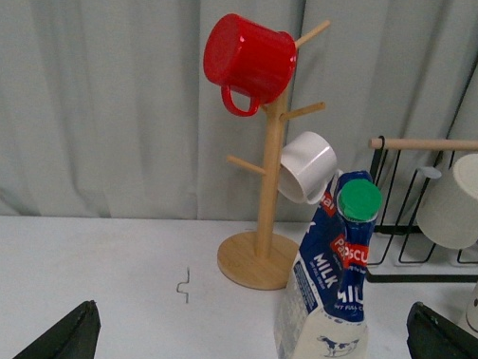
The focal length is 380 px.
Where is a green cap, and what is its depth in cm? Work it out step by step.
Position in the image: (359, 198)
Edge pixels: (340, 190), (377, 209)
Size in pixels = √((377 - 340)² + (209 - 190)²) = 42 px
True size ≈ 3.0 cm
Depth = focal length × true size / size in pixels = 380 × 3.0 / 42 = 27.1 cm
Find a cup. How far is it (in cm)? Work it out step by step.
Position in the image: (248, 57)
Edge pixels: (230, 111), (261, 26)
Size in pixels = √((261 - 230)² + (111 - 26)²) = 90 px
True size ≈ 8.3 cm
Depth = focal length × true size / size in pixels = 380 × 8.3 / 90 = 35.0 cm
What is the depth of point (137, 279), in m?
0.509
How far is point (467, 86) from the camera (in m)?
0.511
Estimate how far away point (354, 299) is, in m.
0.294
